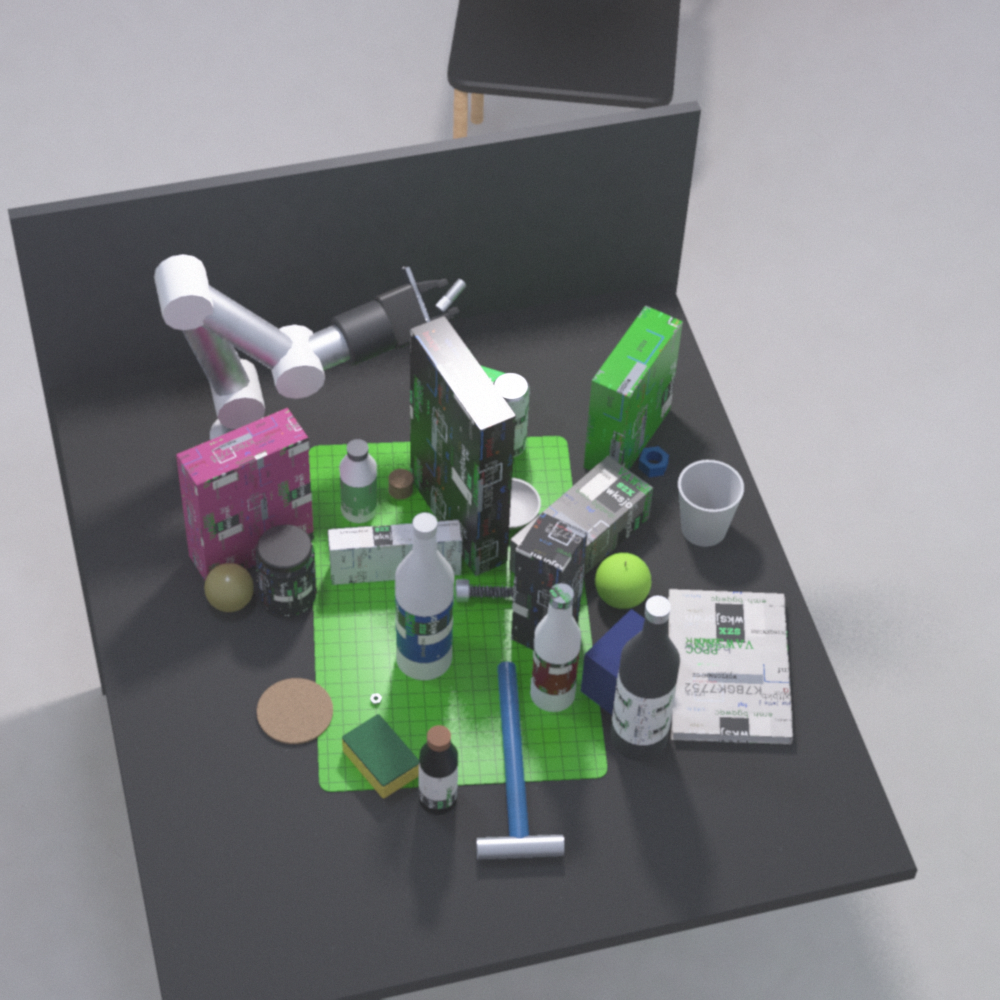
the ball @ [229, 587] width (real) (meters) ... 0.06
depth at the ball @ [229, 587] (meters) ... 3.07
